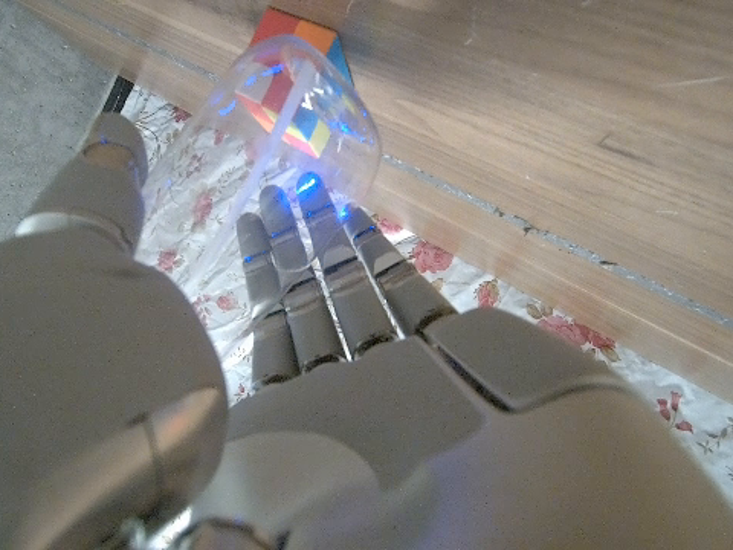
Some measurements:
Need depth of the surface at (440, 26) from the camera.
0.153 meters.
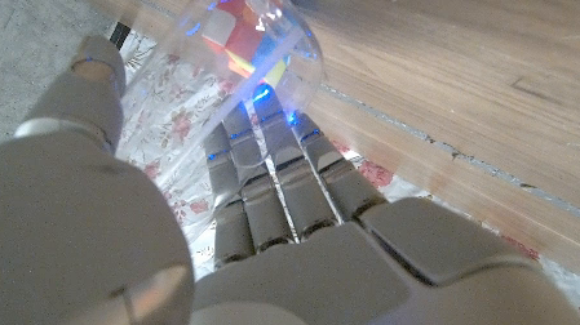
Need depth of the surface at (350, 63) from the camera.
0.241 meters.
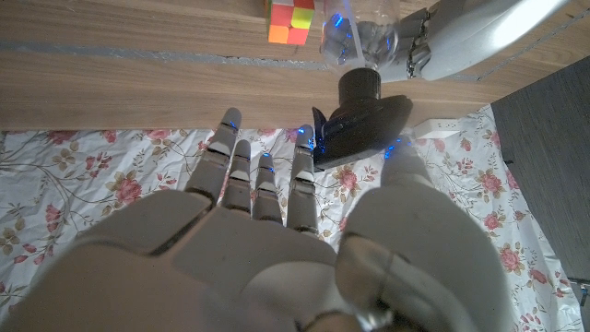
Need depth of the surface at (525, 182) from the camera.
1.448 meters.
